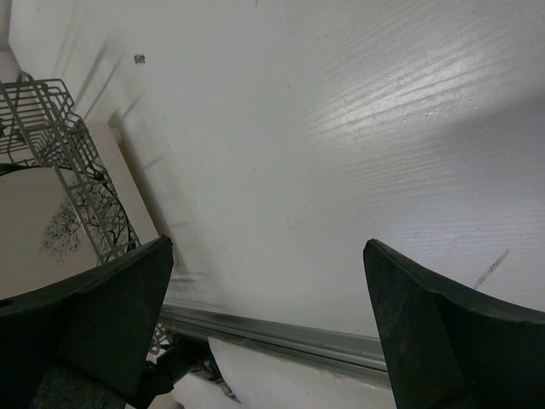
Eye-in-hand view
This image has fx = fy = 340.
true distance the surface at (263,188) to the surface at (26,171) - 35.9 centimetres
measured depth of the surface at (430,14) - 19.8 centimetres
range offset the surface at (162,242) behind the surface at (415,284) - 4.5 centimetres
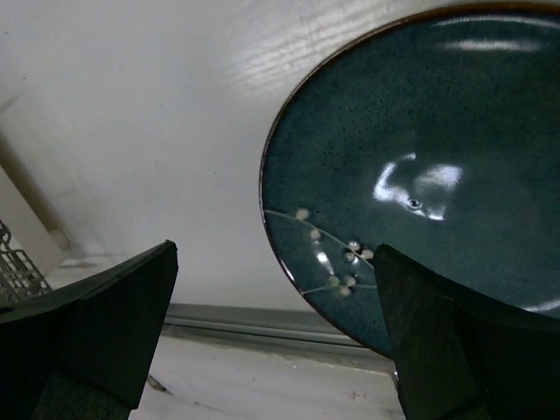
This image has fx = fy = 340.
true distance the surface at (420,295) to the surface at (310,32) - 14.5 centimetres
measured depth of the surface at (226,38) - 20.3 centimetres
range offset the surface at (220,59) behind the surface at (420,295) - 11.5 centimetres
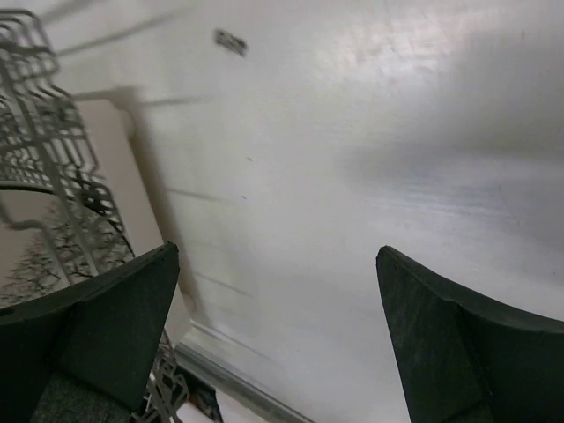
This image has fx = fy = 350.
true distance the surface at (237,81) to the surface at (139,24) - 10.3 centimetres
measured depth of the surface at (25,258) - 29.5 centimetres
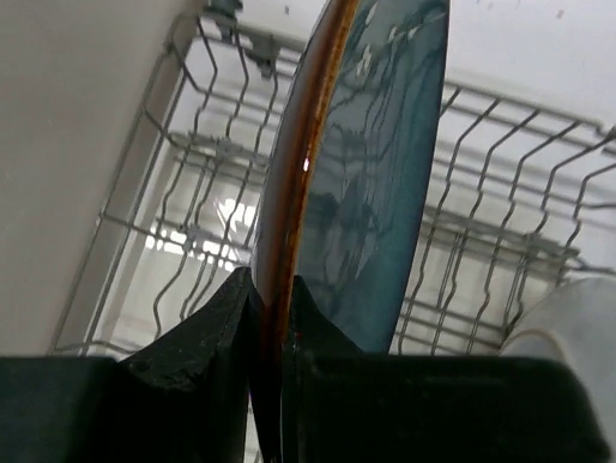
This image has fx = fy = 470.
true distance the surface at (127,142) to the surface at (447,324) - 33.3 centimetres
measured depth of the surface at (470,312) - 42.0 centimetres
